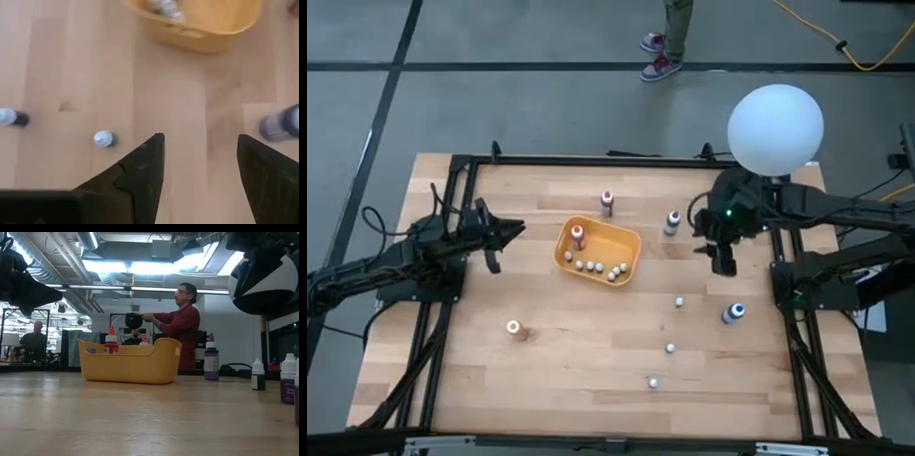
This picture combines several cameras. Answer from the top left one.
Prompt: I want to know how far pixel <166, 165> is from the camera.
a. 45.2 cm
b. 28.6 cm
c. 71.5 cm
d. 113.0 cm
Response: b

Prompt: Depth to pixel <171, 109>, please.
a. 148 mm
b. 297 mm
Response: b

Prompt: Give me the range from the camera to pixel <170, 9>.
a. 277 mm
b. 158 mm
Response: a

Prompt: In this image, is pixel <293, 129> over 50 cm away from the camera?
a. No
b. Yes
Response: a

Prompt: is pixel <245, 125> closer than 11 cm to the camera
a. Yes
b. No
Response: b

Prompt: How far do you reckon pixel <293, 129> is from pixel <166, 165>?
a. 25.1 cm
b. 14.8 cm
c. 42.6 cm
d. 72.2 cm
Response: b

